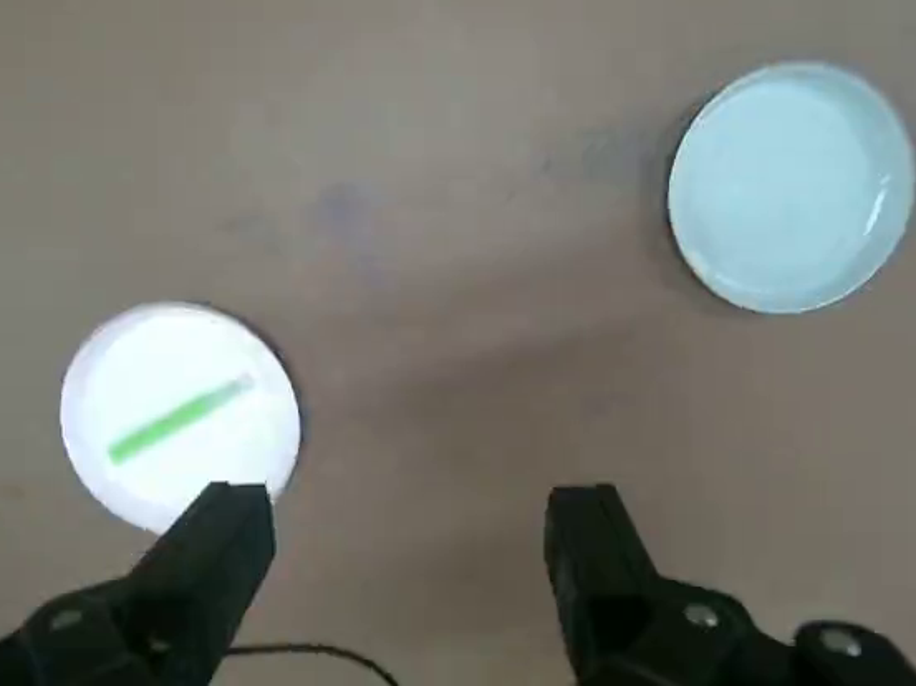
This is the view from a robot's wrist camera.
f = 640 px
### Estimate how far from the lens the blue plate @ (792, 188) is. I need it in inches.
19.3in.

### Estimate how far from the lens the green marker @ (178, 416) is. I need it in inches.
19.9in.

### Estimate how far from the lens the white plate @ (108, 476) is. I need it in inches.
20.0in.

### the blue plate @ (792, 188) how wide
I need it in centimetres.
19.0cm.

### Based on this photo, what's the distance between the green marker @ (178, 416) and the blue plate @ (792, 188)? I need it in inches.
20.1in.

